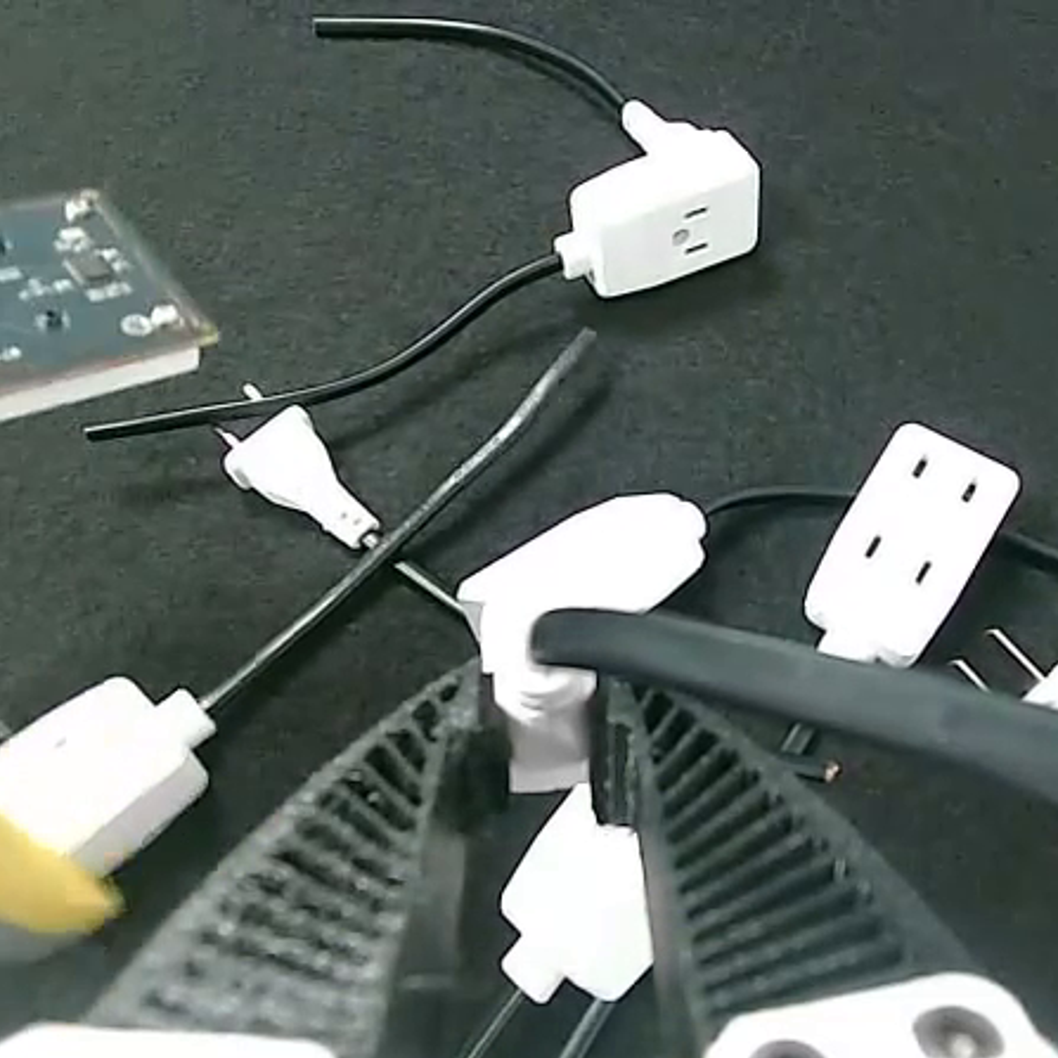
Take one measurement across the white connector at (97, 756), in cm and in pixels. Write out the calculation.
Physical size: about 3.3 cm
Edges: (58, 707), (157, 831)
Apparent size = sqrt((157 - 58)^2 + (831 - 707)^2) = 159 px
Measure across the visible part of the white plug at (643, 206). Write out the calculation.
Physical size: about 5.2 cm
Edges: (579, 185), (756, 244)
Apparent size = sqrt((756 - 579)^2 + (244 - 185)^2) = 187 px
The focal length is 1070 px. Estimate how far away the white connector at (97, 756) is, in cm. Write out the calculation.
Depth = focal length * physical size / apparent size = 1070 * 3.3 / 159 = 22.2 cm
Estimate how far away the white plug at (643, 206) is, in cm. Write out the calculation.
Depth = focal length * physical size / apparent size = 1070 * 5.2 / 187 = 29.8 cm
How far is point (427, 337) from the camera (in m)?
0.289
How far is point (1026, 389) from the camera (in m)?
0.275
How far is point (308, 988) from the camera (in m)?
0.084
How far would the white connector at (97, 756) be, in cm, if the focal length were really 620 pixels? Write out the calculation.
Depth = focal length * physical size / apparent size = 620 * 3.3 / 159 = 12.9 cm
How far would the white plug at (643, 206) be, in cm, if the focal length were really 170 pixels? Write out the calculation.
Depth = focal length * physical size / apparent size = 170 * 5.2 / 187 = 4.7 cm
